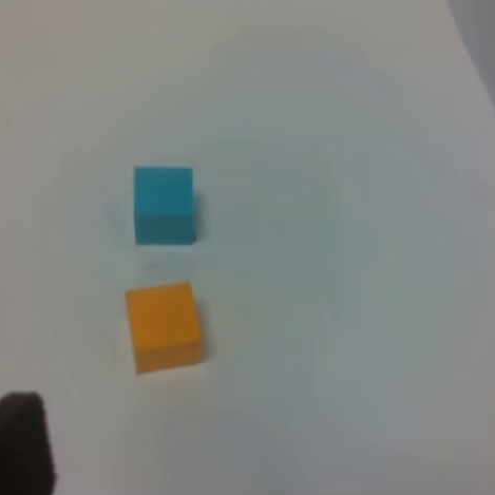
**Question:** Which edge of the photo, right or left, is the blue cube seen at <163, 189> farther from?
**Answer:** right

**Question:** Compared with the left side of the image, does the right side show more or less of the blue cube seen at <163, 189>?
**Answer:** less

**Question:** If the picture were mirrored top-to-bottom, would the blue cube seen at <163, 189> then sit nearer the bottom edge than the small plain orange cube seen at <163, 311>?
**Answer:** yes

